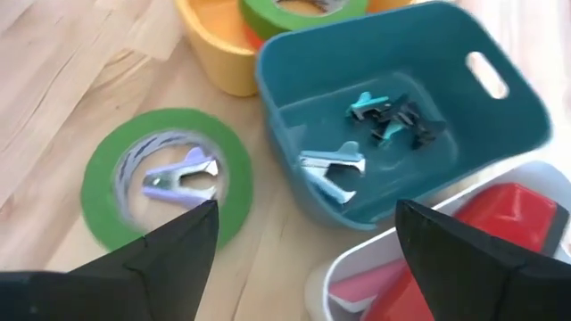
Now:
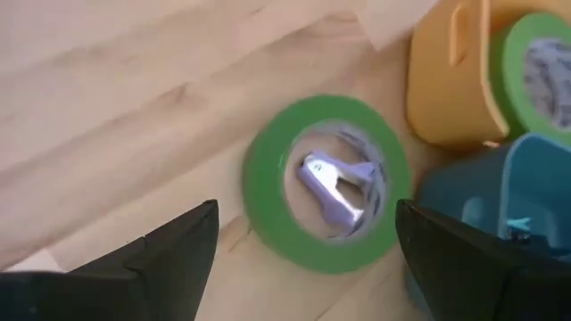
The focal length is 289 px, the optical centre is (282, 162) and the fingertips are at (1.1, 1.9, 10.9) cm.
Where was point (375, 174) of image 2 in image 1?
[210, 151]
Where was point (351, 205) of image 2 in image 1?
[201, 190]
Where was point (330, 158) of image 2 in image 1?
[167, 167]
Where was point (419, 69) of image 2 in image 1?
[197, 50]
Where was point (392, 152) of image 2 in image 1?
[210, 127]
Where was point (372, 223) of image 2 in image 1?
[224, 190]
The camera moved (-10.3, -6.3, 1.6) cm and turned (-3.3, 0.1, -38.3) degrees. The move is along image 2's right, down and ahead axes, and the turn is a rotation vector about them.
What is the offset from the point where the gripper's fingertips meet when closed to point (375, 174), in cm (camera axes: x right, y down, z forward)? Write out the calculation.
Same point in image 1: (210, 151)
Lens distortion: small
With the camera's turn undone = (210, 151) rotated by (3.3, -0.1, 38.3) degrees = (237, 93)
Disparity in x = 237 − 375 = -138 px
Pixels from centre = 237 − 282 = -45 px
Depth = (focal length × move right − pixels from centre × move ahead) / disparity = (289 × (-10.3) − (-45) × 1.6) / (-138) = (-2976.7 − (-72)) / (-138) = -2904.7 / (-138) = 21.0 cm
Right of the camera = (x − centre x) × depth / focal length = (375 − 282) × 21.0 / 289 = 6.8 cm
Down from the camera = (y − centre y) × depth / focal length = (174 − 162) × 21.0 / 289 = 0.9 cm
From the fingertips = (right, down, depth) − fingertips = (6.8, 0.9, 21.0) − (1.1, 1.9, 10.9) = (5.7, -1.0, 10.1) cm
Between the fingers? no
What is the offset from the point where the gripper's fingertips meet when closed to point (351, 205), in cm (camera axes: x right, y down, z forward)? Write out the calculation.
Same point in image 1: (201, 190)
Lens distortion: small
With the camera's turn undone = (201, 190) rotated by (3.3, -0.1, 38.3) degrees = (206, 118)
Disparity in x = 206 − 351 = -145 px
Pixels from centre = 206 − 282 = -76 px
Depth = (focal length × move right − pixels from centre × move ahead) / disparity = (289 × (-10.3) − (-76) × 1.6) / (-145) = (-2976.7 − (-121.6)) / (-145) = -2855.1 / (-145) = 19.7 cm
Right of the camera = (x − centre x) × depth / focal length = (351 − 282) × 19.7 / 289 = 4.7 cm
Down from the camera = (y − centre y) × depth / focal length = (205 − 162) × 19.7 / 289 = 2.9 cm
From the fingertips = (right, down, depth) − fingertips = (4.7, 2.9, 19.7) − (1.1, 1.9, 10.9) = (3.6, 1.0, 8.8) cm
Between the fingers? no
